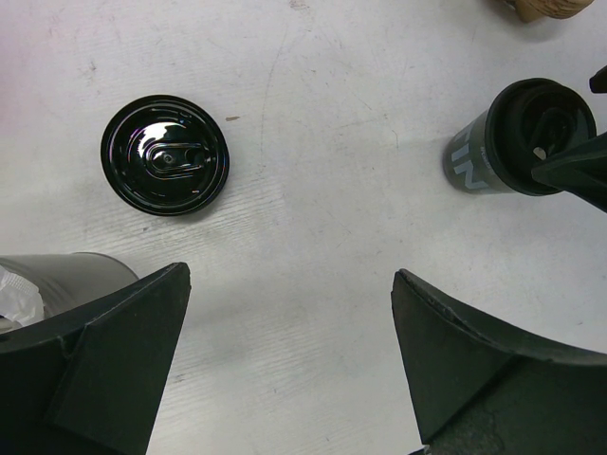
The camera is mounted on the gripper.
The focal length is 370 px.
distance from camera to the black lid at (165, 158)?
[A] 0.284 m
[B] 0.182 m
A
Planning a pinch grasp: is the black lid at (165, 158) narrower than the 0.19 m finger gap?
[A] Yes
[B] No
A
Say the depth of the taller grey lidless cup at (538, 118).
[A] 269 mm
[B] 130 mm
A
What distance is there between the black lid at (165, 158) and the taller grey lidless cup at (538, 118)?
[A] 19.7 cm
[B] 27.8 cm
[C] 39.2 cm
B
